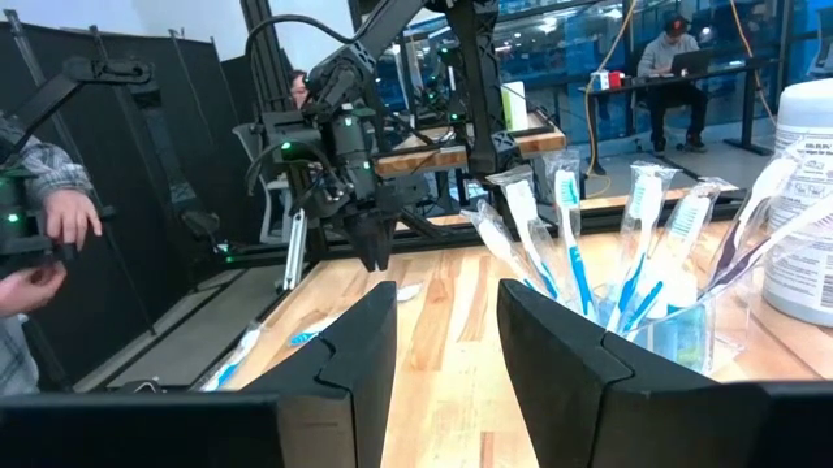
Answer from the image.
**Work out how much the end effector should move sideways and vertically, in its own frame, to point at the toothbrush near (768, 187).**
Right by 0.255m / down by 0.024m.

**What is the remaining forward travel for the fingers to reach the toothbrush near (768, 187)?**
0.210m.

